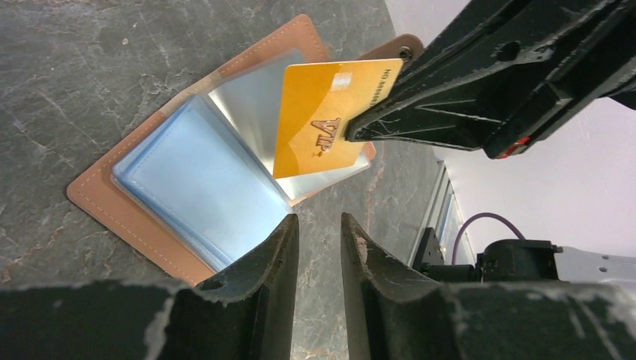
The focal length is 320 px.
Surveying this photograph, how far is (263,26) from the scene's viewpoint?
24.8 centimetres

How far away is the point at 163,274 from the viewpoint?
15.3 cm

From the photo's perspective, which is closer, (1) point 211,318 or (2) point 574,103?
(1) point 211,318

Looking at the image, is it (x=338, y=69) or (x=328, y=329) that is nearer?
(x=338, y=69)

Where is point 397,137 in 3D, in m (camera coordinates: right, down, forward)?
(0.041, -0.024, 0.178)

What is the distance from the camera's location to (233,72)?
7.02 inches

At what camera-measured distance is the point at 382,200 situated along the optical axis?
14.67 inches

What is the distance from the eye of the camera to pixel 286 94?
0.137m

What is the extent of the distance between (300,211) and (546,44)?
0.583 feet

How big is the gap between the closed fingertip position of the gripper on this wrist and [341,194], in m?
0.152

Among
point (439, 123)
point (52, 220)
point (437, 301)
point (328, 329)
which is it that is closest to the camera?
point (437, 301)

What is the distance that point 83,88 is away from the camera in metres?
0.138

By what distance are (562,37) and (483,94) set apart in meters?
0.041

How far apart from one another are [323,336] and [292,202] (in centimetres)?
10.6

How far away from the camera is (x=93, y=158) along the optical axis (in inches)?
5.41

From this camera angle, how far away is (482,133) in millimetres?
181

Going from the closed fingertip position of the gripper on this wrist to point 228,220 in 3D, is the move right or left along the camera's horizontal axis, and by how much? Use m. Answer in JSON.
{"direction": "left", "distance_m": 0.049}

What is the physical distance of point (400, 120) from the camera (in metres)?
0.170

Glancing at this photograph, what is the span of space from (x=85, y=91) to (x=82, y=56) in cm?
1.6

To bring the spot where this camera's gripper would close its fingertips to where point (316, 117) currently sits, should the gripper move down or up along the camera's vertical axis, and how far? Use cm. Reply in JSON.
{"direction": "up", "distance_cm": 4.9}

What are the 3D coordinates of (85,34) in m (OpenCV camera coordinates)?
(-0.106, -0.065, 0.143)

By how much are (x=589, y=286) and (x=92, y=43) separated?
0.614ft

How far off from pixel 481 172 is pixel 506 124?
0.505 metres

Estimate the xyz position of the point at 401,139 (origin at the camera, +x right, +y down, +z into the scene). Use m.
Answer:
(0.043, -0.023, 0.180)

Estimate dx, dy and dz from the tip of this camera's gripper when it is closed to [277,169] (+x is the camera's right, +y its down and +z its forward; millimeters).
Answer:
(-24, -25, 34)

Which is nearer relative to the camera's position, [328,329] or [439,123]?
[439,123]

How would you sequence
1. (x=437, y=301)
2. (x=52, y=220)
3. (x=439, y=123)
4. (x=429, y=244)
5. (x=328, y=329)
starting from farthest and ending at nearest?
1. (x=429, y=244)
2. (x=328, y=329)
3. (x=439, y=123)
4. (x=52, y=220)
5. (x=437, y=301)
